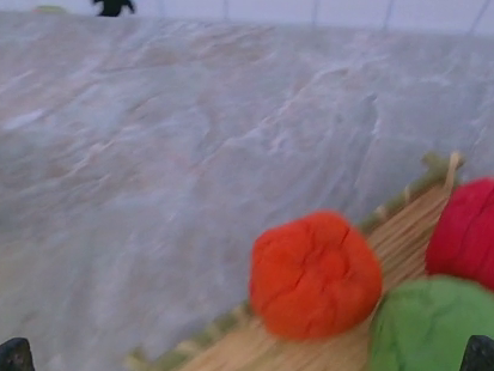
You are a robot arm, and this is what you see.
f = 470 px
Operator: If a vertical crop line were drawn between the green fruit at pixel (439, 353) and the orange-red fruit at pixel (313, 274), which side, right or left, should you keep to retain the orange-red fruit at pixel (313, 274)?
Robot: Left.
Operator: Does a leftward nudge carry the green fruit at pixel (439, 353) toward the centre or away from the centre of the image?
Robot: Toward the centre.
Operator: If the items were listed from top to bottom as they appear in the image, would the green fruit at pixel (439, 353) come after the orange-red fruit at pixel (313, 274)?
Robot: Yes.
